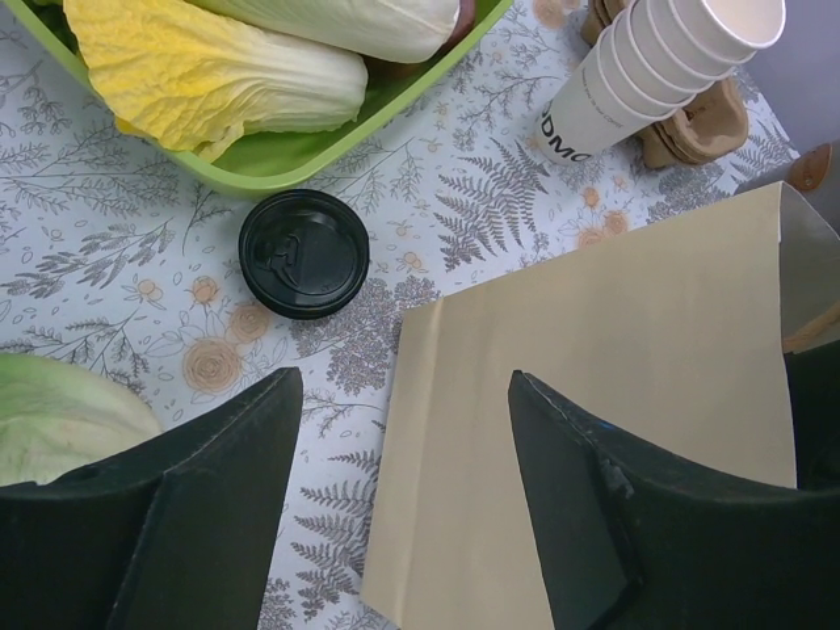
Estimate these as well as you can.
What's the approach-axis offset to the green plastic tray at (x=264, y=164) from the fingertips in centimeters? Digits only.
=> 27.0
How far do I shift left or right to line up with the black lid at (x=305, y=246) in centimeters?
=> left by 7.6
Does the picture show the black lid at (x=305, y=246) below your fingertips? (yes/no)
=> No.
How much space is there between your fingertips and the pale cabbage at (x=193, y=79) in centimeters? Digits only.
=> 24.3
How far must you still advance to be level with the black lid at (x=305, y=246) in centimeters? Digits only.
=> 20.0
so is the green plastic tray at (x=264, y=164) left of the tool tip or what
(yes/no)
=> Yes.
